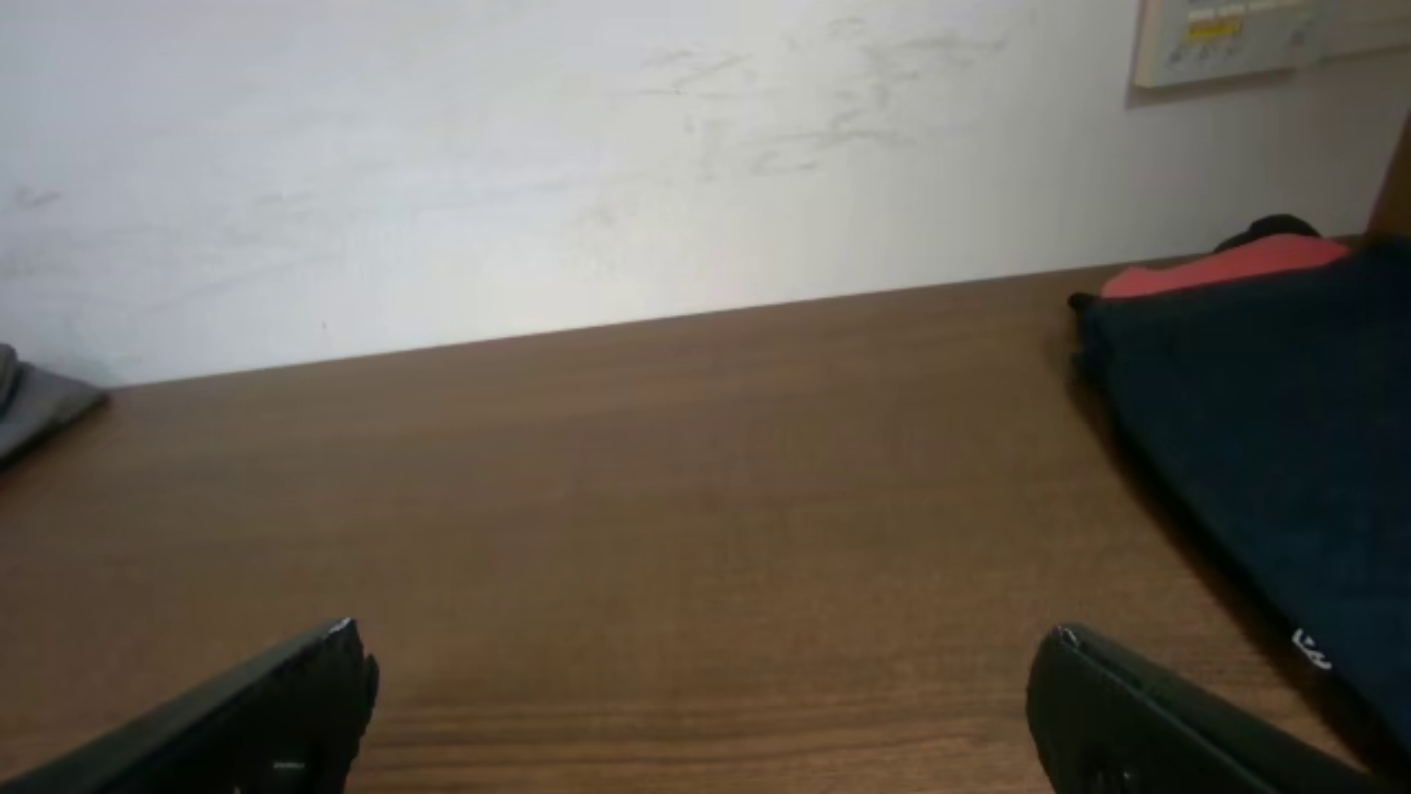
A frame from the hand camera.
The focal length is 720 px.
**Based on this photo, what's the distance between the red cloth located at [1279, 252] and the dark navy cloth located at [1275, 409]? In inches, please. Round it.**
~8 inches

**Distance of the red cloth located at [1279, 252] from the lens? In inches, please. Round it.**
~19 inches

